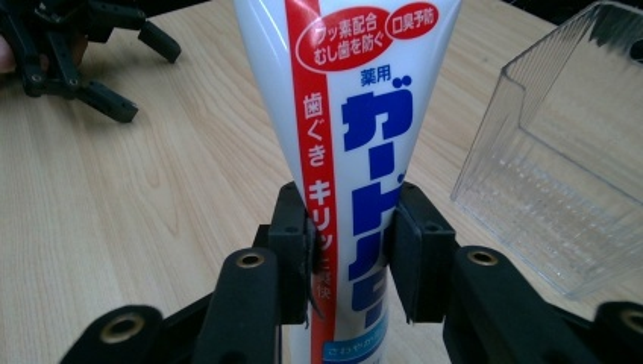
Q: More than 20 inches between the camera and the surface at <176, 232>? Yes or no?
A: No.
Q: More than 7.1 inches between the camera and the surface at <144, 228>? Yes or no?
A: Yes.
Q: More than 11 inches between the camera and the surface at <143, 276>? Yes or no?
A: No.
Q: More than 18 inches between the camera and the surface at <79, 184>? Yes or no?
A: No.
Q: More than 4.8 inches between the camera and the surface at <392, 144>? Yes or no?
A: No.
